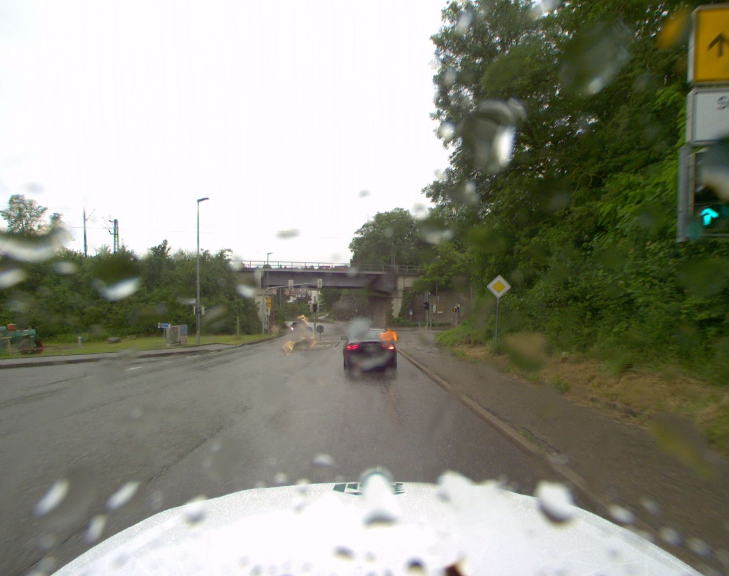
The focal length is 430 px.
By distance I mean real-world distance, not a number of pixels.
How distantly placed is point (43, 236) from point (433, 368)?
78.5 m

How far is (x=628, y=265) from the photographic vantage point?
8817 mm

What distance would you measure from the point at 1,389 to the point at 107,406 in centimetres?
513

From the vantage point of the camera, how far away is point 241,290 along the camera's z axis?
51.3 metres

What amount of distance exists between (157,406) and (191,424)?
6.99ft

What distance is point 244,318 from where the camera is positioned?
4856cm

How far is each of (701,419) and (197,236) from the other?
29.2 meters

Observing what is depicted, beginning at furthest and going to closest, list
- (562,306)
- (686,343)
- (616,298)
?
(562,306)
(616,298)
(686,343)

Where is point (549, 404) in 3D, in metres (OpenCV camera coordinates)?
(3.29, 2.07, 7.46)

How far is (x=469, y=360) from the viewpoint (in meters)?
16.1

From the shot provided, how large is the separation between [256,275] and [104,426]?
181 feet

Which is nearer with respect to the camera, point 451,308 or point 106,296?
point 106,296

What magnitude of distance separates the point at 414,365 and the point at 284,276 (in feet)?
162

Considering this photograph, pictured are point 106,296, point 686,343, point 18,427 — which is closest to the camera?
point 18,427

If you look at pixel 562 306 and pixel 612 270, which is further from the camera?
pixel 562 306

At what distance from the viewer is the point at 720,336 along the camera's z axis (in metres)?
6.60

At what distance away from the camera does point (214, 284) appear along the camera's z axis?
159 ft

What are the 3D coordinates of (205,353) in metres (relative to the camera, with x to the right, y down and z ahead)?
(-8.83, 3.65, 23.29)

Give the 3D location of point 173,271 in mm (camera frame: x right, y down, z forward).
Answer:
(-22485, -1767, 50123)

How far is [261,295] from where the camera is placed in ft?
198

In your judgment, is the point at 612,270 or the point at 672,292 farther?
the point at 612,270

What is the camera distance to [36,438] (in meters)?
5.71

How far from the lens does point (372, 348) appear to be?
12981mm
